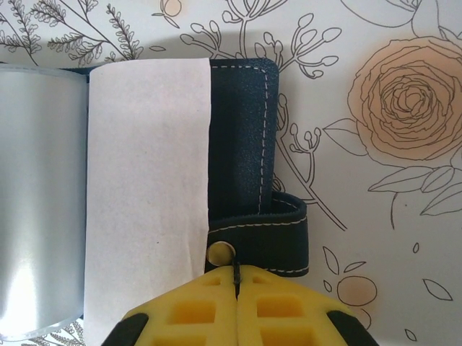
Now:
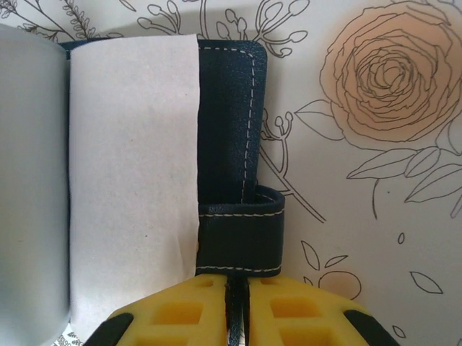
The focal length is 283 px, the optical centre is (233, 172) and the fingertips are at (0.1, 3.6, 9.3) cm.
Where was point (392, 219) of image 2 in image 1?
[408, 230]
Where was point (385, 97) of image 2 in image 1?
[406, 119]
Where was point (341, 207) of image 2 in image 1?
[361, 216]
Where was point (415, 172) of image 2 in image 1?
[431, 188]
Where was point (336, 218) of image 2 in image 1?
[356, 227]
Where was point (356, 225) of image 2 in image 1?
[374, 234]
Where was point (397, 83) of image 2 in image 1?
[417, 108]
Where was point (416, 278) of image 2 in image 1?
[428, 285]
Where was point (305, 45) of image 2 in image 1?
[336, 69]
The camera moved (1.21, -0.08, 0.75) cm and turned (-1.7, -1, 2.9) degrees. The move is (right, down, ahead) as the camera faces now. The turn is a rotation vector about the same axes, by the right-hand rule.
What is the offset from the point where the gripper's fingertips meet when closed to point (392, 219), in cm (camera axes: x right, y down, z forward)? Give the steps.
Same point in image 1: (408, 230)
Lens distortion: small
Corrected for the turn = (408, 230) rotated by (1.7, 1, -2.9) degrees = (416, 213)
Disparity in x = 416 − 392 = 24 px
Pixels from centre = 416 − 233 = 183 px
Depth = (focal length × move right − pixels from centre × move ahead) ÷ disparity = (283 × 1.21 − 183 × 0.75) ÷ 24 = (342.43 − 137.25) ÷ 24 = 205.18 ÷ 24 = 8.5 cm
Right of the camera = (x − centre x) × depth ÷ focal length = (392 − 233) × 8.5 ÷ 283 = 4.8 cm
Down from the camera = (y − centre y) × depth ÷ focal length = (219 − 172) × 8.5 ÷ 283 = 1.4 cm
Offset = (right, down, depth) − fingertips = (4.8, 1.4, 8.5) − (0.1, 3.6, 9.3) = (4.7, -2.2, -0.8) cm
If I closed now, would that point be between the fingertips? no
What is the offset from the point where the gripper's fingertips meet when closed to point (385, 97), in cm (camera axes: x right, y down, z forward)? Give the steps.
Same point in image 1: (406, 119)
Lens distortion: small
Corrected for the turn = (406, 119) rotated by (1.7, 1, -2.9) degrees = (411, 101)
Disparity in x = 411 − 385 = 26 px
Pixels from centre = 411 − 233 = 178 px
Depth = (focal length × move right − pixels from centre × move ahead) ÷ disparity = (283 × 1.21 − 178 × 0.75) ÷ 26 = (342.43 − 133.5) ÷ 26 = 208.93 ÷ 26 = 8.0 cm
Right of the camera = (x − centre x) × depth ÷ focal length = (385 − 233) × 8.0 ÷ 283 = 4.3 cm
Down from the camera = (y − centre y) × depth ÷ focal length = (97 − 172) × 8.0 ÷ 283 = -2.1 cm
Offset = (right, down, depth) − fingertips = (4.3, -2.1, 8.0) − (0.1, 3.6, 9.3) = (4.2, -5.7, -1.3) cm
If I closed now, would that point be between the fingertips? no
